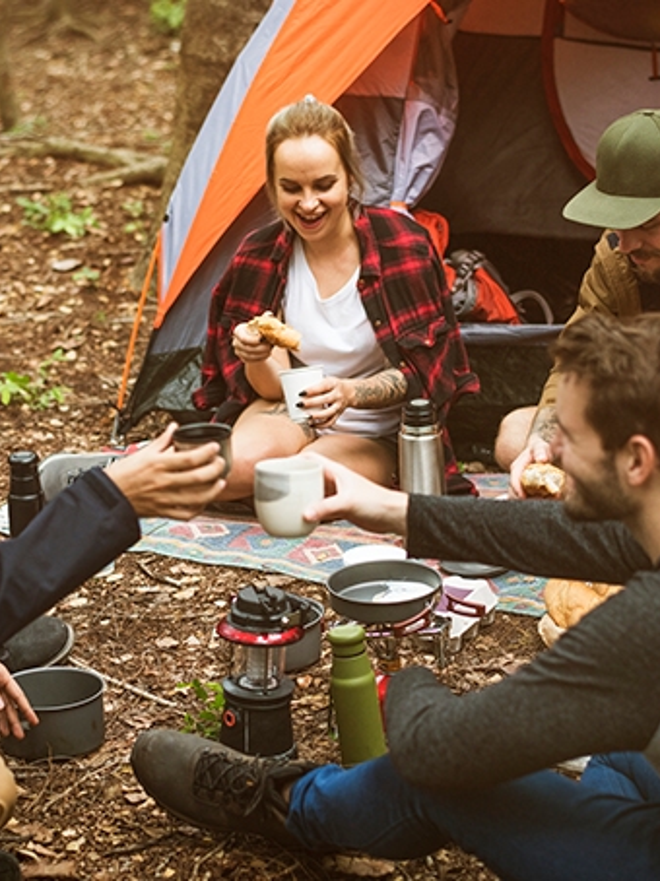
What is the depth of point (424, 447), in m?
3.777
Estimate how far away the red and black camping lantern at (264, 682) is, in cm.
299.0
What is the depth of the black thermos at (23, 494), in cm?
343.2
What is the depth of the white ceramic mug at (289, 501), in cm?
265.0
